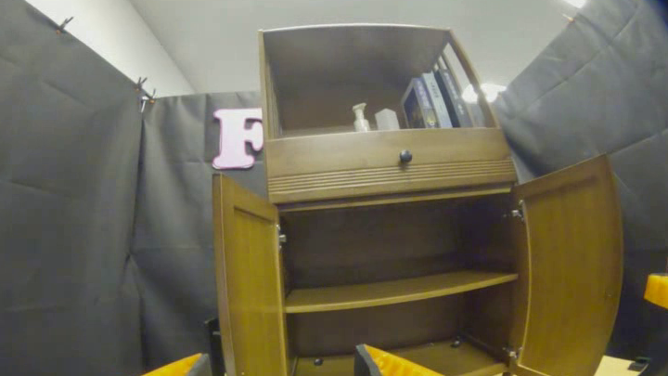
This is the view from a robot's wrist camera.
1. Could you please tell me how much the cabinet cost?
I can't tell from the photo.
2. What's the distance from my viewpoint to pixel (327, 221)?
It's roughly 0.928 metres from the lens.
3. Is it the case that pixel (462, 326) lies farther from the camera than pixel (250, 161)? True or false?
False
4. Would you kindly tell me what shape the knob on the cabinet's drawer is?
The drawer knob looks round.
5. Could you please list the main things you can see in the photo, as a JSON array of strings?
["wooden cabinet with open doors", "books", "small pale bottle-like object", "small white object", "pink and white letter", "dark fabric curtains", "clips", "orange-tipped gripper fingers"]
6. Camera distance of the wooden shoe cabinet located at (391, 163)?
Around 0.656 metres.
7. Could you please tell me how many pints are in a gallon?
Eight pints.
8. How far are pixel (199, 141) and the wooden shoe cabinet located at (391, 163) from each other?
That's roughly 1.051 metres.
